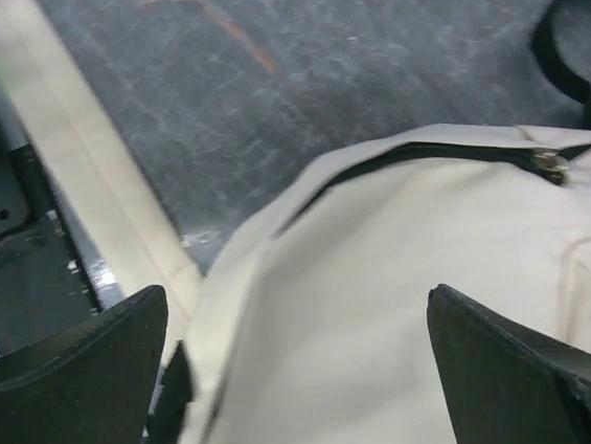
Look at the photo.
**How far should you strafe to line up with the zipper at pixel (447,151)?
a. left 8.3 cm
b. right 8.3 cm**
b.

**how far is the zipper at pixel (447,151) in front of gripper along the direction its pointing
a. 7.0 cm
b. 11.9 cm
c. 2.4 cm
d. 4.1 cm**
b.

